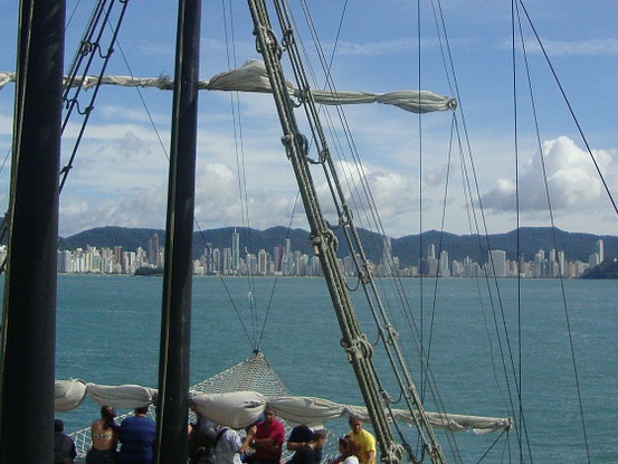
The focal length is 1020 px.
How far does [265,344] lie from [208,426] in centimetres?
6599

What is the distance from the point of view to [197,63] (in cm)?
1040

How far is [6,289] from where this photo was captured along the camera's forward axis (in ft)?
17.7

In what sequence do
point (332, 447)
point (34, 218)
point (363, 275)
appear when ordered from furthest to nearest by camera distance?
point (332, 447) > point (363, 275) > point (34, 218)

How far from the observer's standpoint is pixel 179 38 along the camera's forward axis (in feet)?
33.8

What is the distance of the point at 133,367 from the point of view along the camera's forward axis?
5937 cm

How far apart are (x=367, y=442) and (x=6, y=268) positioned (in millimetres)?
7095

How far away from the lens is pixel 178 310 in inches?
385

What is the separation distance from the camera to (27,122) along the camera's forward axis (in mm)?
5313

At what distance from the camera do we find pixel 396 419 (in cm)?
949

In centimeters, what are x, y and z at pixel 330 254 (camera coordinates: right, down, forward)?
(15, 15, 738)

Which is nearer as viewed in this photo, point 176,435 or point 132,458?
point 176,435

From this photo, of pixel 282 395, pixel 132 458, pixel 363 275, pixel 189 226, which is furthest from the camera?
pixel 282 395

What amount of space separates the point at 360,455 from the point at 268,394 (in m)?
7.13

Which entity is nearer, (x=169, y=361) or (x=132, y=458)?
(x=169, y=361)

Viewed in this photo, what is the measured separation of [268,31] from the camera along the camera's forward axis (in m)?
7.73

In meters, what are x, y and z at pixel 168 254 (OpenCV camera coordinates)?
(-1.37, 0.20, 9.97)

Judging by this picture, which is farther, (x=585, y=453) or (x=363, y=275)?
(x=585, y=453)

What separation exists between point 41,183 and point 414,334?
283 inches

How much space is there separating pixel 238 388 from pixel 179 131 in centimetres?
1045

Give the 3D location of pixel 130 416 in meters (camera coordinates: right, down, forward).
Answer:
(-2.27, 2.31, 13.26)

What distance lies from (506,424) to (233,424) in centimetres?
426

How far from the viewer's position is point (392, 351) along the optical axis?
9127 millimetres
